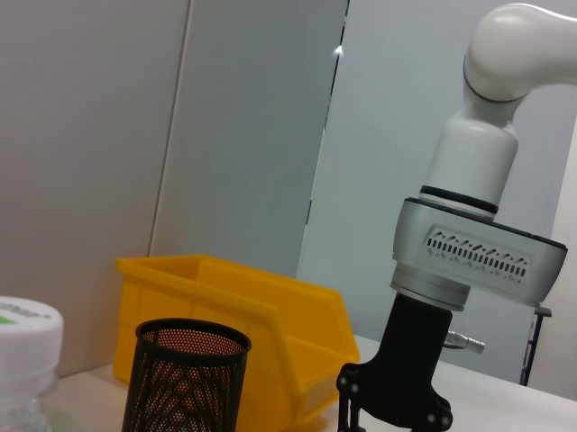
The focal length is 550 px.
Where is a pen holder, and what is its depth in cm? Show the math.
Pixel: (190, 373)
Edge pixels: (132, 371), (241, 387)
Size in pixels = √((241 - 132)² + (387 - 371)²) = 110 px
True size ≈ 7.6 cm
Depth = focal length × true size / size in pixels = 550 × 7.6 / 110 = 38.0 cm
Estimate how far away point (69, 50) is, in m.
0.475
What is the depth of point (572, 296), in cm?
243.5
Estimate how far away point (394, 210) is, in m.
0.939
